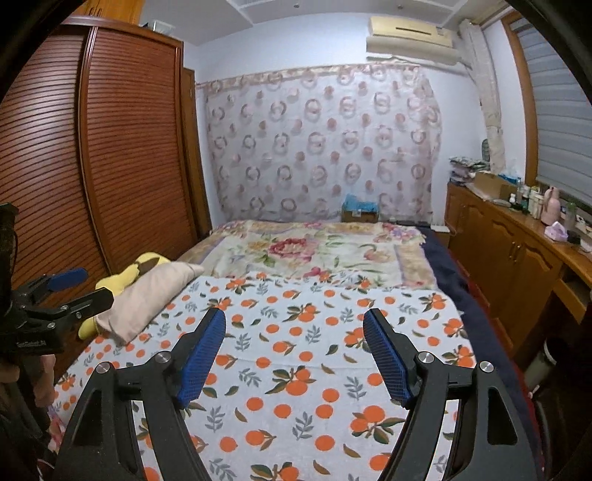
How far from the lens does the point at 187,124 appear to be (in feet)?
3.870

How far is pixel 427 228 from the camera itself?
1.338 metres

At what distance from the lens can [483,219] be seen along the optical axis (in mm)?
1173

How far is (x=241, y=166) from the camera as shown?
209.4cm

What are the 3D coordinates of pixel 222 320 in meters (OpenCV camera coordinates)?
(-0.038, 0.036, 0.113)

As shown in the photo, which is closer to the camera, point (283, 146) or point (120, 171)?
point (120, 171)

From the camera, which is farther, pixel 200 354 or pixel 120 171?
pixel 120 171

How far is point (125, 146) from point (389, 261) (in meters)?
1.369

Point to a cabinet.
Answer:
[517,255]

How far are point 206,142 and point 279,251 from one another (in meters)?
1.609

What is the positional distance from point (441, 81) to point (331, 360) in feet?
7.722

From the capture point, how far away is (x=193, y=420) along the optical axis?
0.685 ft

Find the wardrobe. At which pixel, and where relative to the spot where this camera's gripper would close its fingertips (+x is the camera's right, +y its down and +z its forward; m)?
(123, 154), offset (-0.782, -0.476, 0.630)

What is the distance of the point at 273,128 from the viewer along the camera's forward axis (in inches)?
73.74

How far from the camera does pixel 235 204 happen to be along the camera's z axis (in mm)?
2281

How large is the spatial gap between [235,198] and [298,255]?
1387 mm

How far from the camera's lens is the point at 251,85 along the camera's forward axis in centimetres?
171.0

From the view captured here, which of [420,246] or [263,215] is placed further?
[263,215]

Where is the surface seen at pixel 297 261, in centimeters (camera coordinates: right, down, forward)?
(1.7, 5.1, 108.2)
